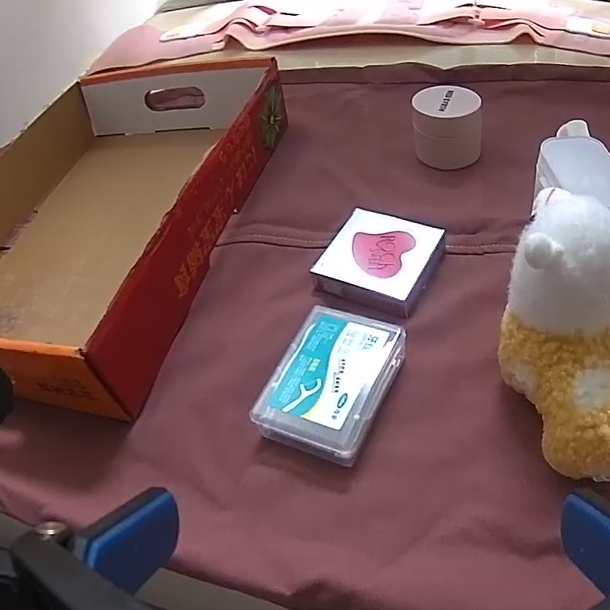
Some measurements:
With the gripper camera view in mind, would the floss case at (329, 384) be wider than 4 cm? yes
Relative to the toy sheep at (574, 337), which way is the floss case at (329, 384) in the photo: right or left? left
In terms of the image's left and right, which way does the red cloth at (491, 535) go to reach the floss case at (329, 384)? left
